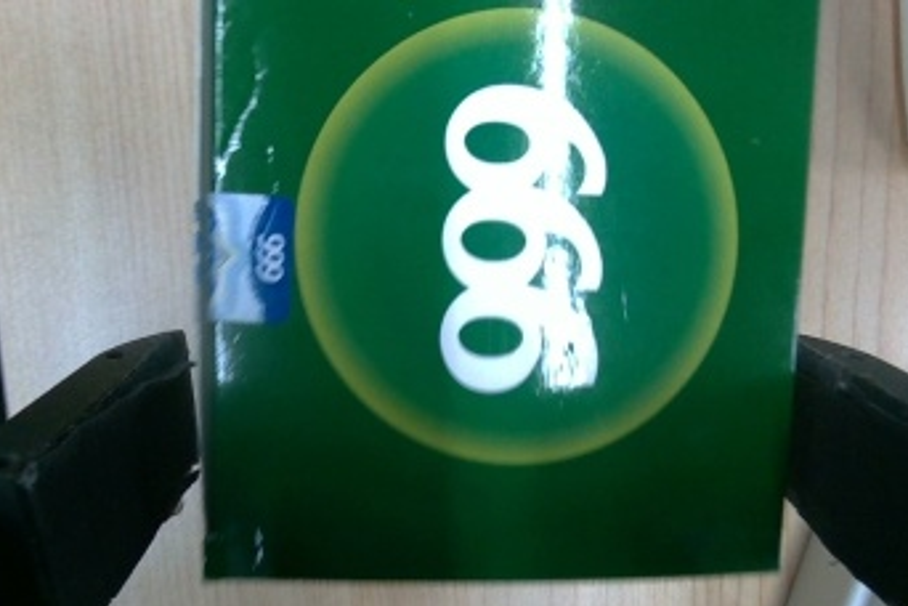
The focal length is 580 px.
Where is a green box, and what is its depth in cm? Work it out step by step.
Pixel: (508, 171)
Edges: (203, 289), (795, 289)
Apparent span = 795 - 203 = 592 px
Real span ≈ 7.3 cm
Distance = focal length × real span / apparent span = 580 × 7.3 / 592 = 7.2 cm
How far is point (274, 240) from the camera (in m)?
0.068
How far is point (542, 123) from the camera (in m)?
0.068
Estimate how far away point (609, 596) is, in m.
0.154
